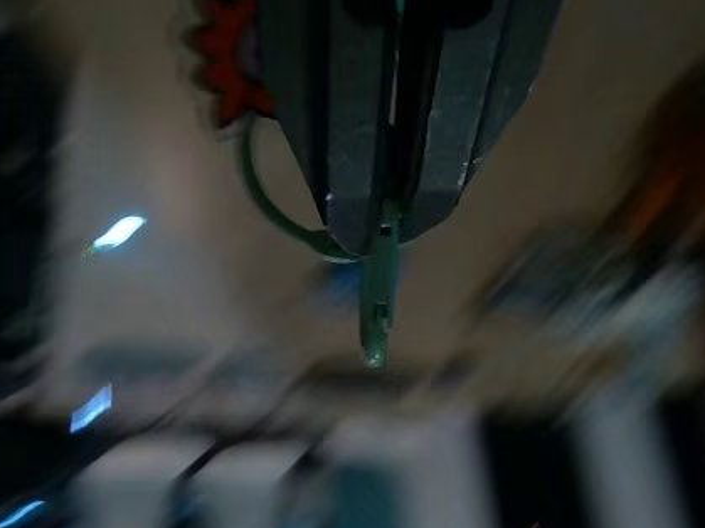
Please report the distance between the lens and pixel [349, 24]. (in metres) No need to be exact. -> 0.07 metres
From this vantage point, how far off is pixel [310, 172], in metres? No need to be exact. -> 0.09 metres
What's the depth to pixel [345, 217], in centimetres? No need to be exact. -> 9 centimetres
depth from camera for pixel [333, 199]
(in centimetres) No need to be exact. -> 9 centimetres
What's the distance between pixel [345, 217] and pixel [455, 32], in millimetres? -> 31 millimetres
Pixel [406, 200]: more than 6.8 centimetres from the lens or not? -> Yep
